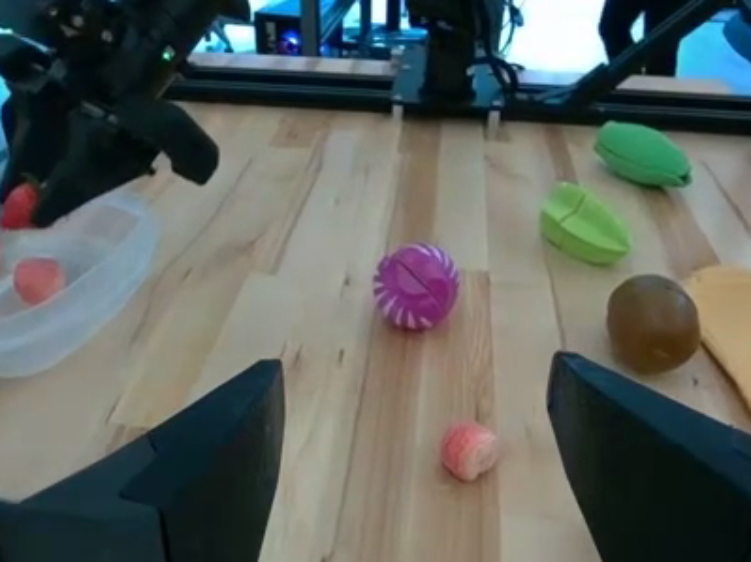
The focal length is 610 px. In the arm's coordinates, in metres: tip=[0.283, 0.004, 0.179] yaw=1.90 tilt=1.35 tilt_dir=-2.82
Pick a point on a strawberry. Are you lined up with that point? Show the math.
Strawberry: pixel (21, 209)
Spot straight below the gripper: below the image
Error right in the image ≈ -0.222 m
Error up in the image ≈ 0.264 m
Image right, in the arm's axes = (cos(yaw), sin(yaw)) = (cos(1.90), sin(1.90)) = (-0.323, 0.946)
Image up, in the arm's axes = (-sin(yaw), cos(yaw)) = (-0.946, -0.323)
Move = error right × image right + error up × image up = -0.222 × (-0.323, 0.946) + 0.264 × (-0.946, -0.323) = (-0.178, -0.295) m
Target = tip + move = (0.283, 0.004) + (-0.178, -0.295) = (0.105, -0.291) m
Distance to move = √((-0.178)² + (-0.295)²) = 0.345 m
Lined up (within 0.02 m)? 0.345 ≥ 0.02, so no
